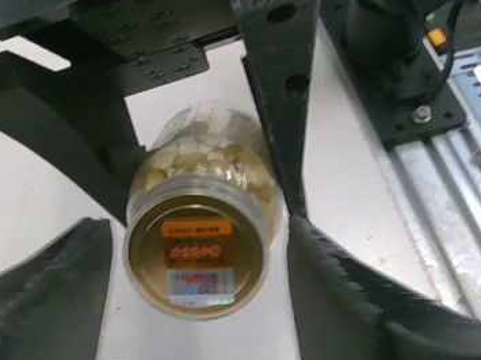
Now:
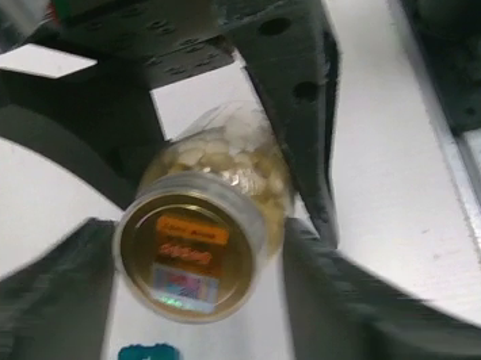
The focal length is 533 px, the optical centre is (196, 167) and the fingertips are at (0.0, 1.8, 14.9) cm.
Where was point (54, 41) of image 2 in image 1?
[61, 27]
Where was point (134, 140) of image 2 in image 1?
[118, 140]
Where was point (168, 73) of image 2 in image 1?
[148, 77]
